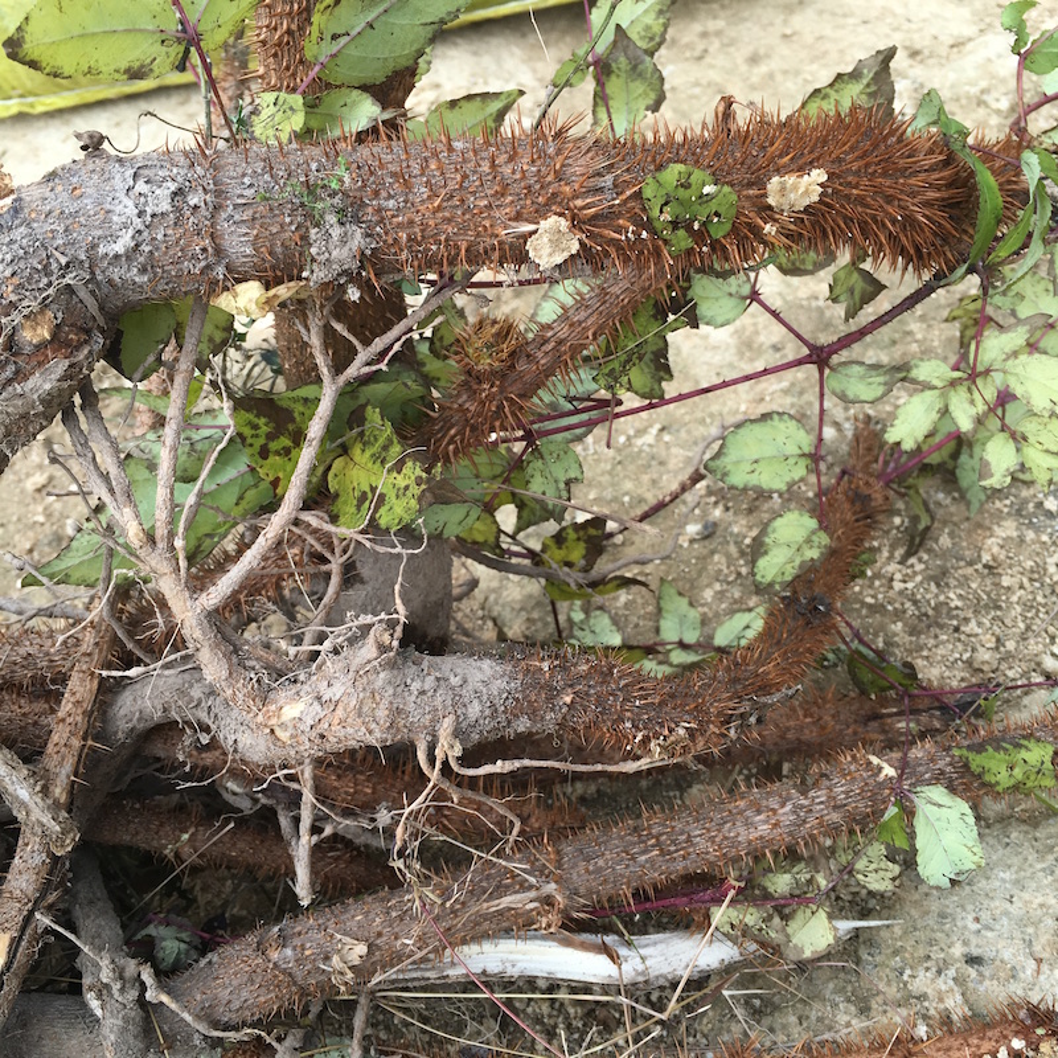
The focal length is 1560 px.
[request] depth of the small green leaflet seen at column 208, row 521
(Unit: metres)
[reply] I'd estimate 0.54 metres.
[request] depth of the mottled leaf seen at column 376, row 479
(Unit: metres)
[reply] I'd estimate 0.53 metres.
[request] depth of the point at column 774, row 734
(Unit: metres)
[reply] I'd estimate 0.60 metres.
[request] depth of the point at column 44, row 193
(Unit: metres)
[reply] I'd estimate 0.48 metres.
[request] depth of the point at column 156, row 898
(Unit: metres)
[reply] I'd estimate 0.62 metres.
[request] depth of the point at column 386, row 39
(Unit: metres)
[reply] I'd estimate 0.51 metres.
